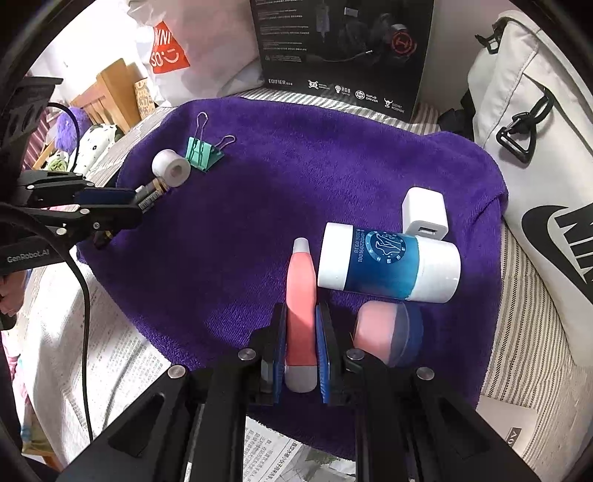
| the spot at pixel (423, 125) depth from viewpoint | 214 mm |
| true distance the spot at pixel (395, 169) to the spot at pixel (111, 267) | 252 mm |
| the spot at pixel (431, 174) depth from viewpoint | 151 mm |
| deeper of the spot at pixel (477, 300) and the spot at pixel (295, 76) | the spot at pixel (295, 76) |
| 3D dist the spot at pixel (423, 88) to the spot at pixel (477, 300) | 295 mm |
| the spot at pixel (423, 88) z distance from camera | 224 mm |
| 3D dist the spot at pixel (423, 125) to the spot at pixel (295, 76) | 172 mm |
